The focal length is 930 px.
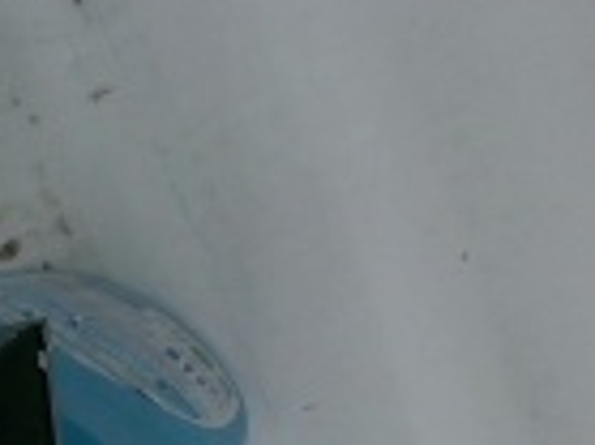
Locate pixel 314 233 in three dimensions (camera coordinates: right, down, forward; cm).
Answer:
(0.6, 0.4, 31.0)

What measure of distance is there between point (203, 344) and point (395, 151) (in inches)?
3.53

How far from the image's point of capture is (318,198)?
310mm

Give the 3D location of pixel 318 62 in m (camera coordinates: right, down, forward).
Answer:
(0.007, -0.052, 0.312)

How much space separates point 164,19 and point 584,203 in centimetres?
15.1

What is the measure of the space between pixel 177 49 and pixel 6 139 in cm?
6.4

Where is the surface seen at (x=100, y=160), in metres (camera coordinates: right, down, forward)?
(-0.065, -0.020, 0.313)

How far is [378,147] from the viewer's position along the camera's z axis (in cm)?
31.0

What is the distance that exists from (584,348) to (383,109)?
0.10 meters

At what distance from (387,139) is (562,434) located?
114 mm

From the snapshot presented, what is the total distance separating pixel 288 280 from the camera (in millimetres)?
309

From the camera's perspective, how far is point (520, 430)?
304mm

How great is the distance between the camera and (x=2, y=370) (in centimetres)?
9.0

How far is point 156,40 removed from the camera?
0.32 meters

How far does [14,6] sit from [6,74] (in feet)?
0.07

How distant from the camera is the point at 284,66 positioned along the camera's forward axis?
0.31 m

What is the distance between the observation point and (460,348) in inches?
12.04

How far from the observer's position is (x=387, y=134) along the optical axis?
31.0 cm
